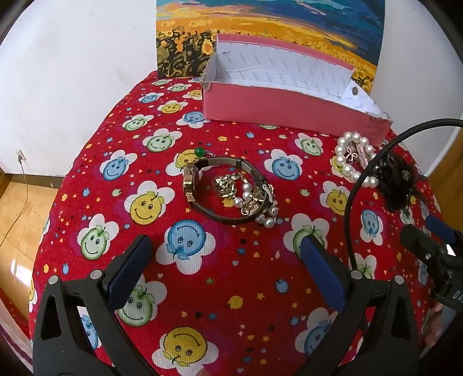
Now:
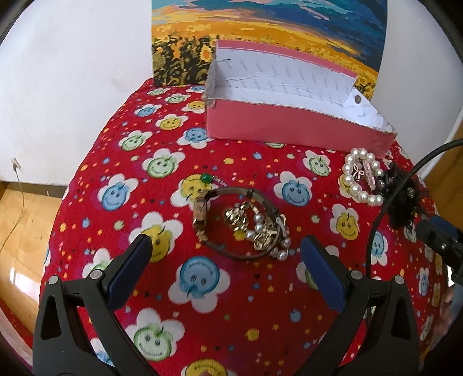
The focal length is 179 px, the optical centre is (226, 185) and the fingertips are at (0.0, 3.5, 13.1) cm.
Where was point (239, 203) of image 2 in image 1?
[230, 174]
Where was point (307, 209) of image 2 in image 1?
[297, 183]
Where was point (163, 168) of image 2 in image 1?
[161, 144]
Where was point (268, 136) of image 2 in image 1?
[261, 119]
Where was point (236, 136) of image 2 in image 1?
[231, 118]
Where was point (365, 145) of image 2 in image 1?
[359, 130]
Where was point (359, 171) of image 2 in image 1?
[352, 154]
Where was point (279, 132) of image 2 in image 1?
[272, 115]
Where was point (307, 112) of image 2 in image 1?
[298, 94]
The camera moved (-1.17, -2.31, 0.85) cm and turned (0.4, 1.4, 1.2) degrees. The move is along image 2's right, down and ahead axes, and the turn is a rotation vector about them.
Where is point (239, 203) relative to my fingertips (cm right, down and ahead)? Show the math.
Same point in image 1: (230, 174)
Lens distortion: small
Without the rotation = (230, 174) rotated by (-0.4, -1.4, -1.2) degrees = (225, 175)
Parallax in y = 175 − 203 = -28 px
Pixels from centre = 175 − 185 = -10 px
Depth = (focal length × move down − pixels from centre × move ahead) / parallax = (179 × (-2.31) − (-10) × 0.85) / (-28) = (-413.49 − (-8.5)) / (-28) = -404.99 / (-28) = 14.5 cm
Right of the camera = (x − centre x) × depth / focal length = (239 − 226) × 14.5 / 179 = 1.1 cm
Down from the camera = (y − centre y) × depth / focal length = (203 − 185) × 14.5 / 179 = 1.5 cm
Offset = (right, down, depth) − fingertips = (1.1, 1.5, 14.5) − (0.0, 3.5, 13.1) = (1.1, -2.0, 1.4) cm
If I closed now, would that point be between the fingertips? no
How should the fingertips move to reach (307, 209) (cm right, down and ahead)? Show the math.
Same point in image 1: (297, 183)
Lens distortion: too large to triangulate
Depth ≈ 14.5 cm
Right of the camera ≈ 7.2 cm
Down from the camera ≈ 2.1 cm
Offset = (right, down, depth) − fingertips = (7.2, 2.1, 14.5) − (0.0, 3.5, 13.1) = (7.2, -1.4, 1.4) cm
If I closed now, would that point be between the fingertips? no
